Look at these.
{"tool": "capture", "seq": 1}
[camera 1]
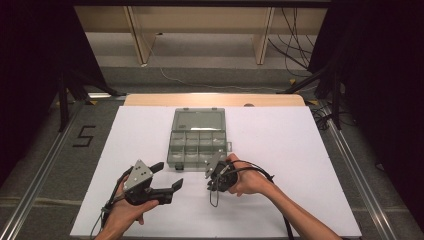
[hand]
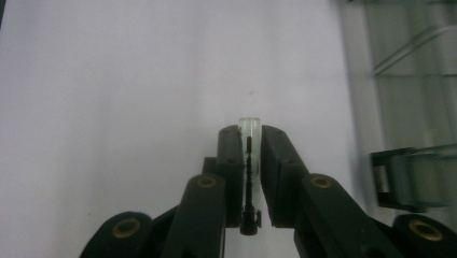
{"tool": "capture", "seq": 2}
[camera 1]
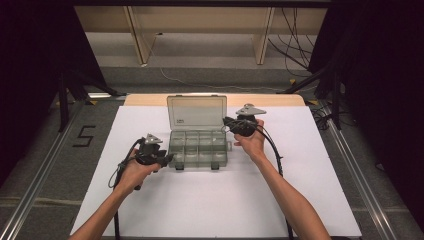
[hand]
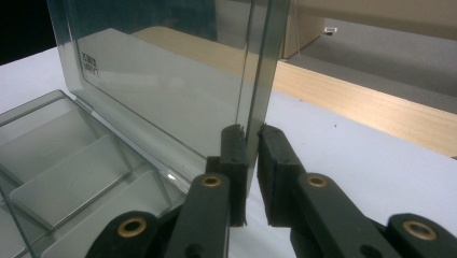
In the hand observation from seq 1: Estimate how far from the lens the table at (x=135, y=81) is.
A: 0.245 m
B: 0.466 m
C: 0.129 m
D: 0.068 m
C: 0.129 m
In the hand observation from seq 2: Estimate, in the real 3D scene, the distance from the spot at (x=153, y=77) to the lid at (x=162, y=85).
0.010 m
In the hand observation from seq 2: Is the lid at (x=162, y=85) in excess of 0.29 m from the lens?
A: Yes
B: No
B: No
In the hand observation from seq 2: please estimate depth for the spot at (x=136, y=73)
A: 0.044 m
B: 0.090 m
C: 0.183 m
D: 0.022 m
C: 0.183 m
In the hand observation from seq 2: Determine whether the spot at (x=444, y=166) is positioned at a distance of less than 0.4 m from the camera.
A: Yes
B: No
A: Yes
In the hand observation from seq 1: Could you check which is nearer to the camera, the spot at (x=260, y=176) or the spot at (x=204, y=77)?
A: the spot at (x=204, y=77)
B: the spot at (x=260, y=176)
B: the spot at (x=260, y=176)
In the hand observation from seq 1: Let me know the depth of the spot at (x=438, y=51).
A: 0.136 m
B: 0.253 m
A: 0.136 m
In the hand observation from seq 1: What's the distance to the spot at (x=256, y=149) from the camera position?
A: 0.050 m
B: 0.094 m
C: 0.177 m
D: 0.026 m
B: 0.094 m
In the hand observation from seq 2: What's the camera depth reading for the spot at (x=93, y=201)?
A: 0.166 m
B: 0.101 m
A: 0.166 m
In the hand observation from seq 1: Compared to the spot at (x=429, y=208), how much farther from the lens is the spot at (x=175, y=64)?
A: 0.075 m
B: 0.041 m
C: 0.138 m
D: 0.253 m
B: 0.041 m
